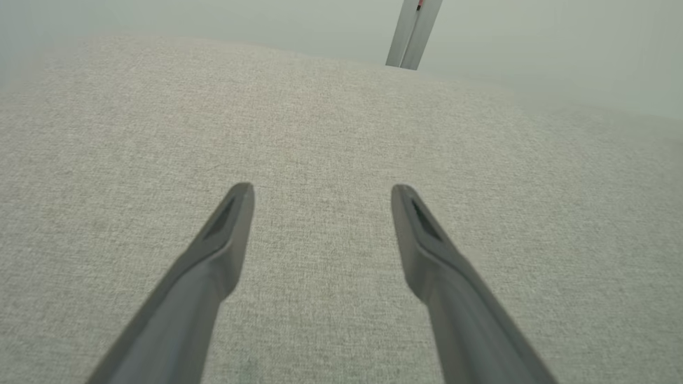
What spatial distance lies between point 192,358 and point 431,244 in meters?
0.056

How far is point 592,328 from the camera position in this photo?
0.209 m

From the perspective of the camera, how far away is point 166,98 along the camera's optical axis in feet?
0.919

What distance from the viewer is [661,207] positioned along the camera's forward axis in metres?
0.312

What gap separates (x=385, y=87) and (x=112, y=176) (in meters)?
0.283

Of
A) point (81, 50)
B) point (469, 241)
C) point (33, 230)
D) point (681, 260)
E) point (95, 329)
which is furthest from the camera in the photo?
point (81, 50)

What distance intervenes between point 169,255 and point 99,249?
0.121ft

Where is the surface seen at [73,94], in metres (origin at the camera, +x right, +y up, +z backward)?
(-0.228, 0.083, -0.266)

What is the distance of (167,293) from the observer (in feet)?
0.219

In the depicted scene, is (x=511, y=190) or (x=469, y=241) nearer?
(x=469, y=241)

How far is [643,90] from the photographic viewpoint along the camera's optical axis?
2.807 ft

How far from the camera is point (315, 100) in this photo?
0.322m

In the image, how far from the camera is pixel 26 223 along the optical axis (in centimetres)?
17.3

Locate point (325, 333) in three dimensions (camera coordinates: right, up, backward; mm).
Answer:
(-8, -70, -173)

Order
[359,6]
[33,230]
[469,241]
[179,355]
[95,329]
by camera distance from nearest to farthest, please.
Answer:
1. [179,355]
2. [95,329]
3. [33,230]
4. [469,241]
5. [359,6]

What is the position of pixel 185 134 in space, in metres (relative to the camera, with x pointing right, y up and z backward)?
(-0.118, 0.044, -0.249)

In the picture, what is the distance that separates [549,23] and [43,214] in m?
0.903

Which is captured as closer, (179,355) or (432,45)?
(179,355)

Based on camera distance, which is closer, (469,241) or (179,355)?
(179,355)

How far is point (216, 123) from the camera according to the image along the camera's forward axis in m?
0.266

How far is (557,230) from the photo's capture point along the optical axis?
25.8 cm

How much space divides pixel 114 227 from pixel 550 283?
0.263 metres

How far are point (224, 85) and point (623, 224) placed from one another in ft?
1.170
